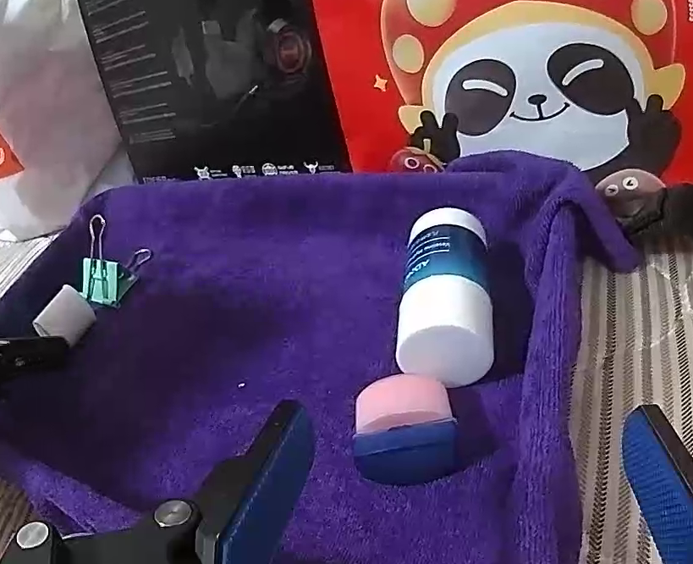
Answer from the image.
Q1. Checking: how far is point 62,16 from my camera right now? No need to be exact. Answer in a sentence.
A1. The depth is 35 cm.

Q2. camera-to-point 294,39 minus camera-to-point 178,405? No need to be exact. Answer in a sentence.
A2. That's about 6 cm.

Q3. In this image, which is closer: point 593,318 or point 213,252? Answer in a sentence.
A3. Point 593,318 is nearer.

Q4. Hey, which is nearer the camera, point 662,395 or point 624,251? Answer in a sentence.
A4. It's point 662,395.

Q5. Kindly provide the distance between point 624,251 and point 662,395. No need to be exact. Tell me briefly.
A5. About 8 cm.

